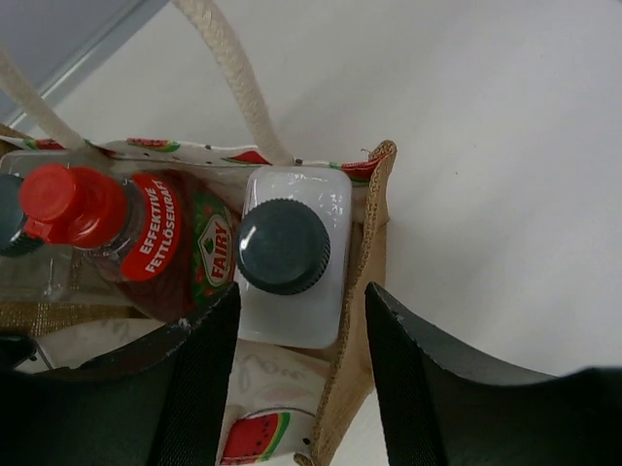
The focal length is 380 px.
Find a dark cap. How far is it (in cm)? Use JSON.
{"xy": [282, 242], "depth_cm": 13.8}
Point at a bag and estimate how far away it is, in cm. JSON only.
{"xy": [52, 319], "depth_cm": 21.9}
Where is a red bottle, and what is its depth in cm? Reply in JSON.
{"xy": [154, 230], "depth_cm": 16.6}
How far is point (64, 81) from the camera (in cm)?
40.7
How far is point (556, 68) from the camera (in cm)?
31.4
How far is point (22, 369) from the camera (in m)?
0.202
